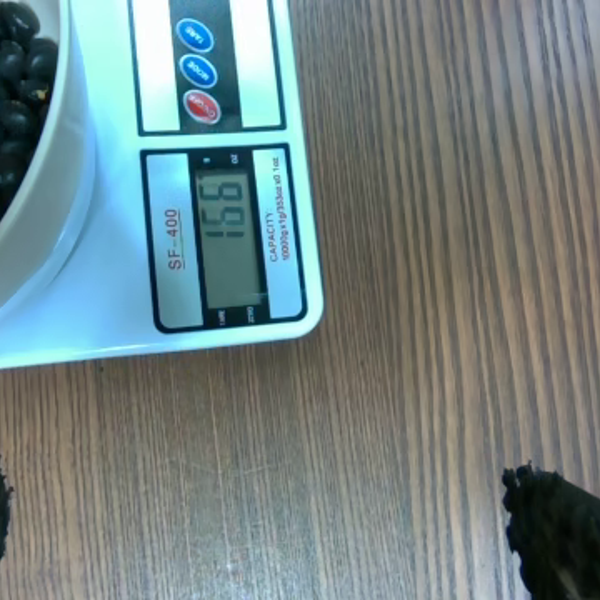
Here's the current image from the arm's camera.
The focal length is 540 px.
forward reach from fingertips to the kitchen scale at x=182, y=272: 4.4 in
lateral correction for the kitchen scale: left
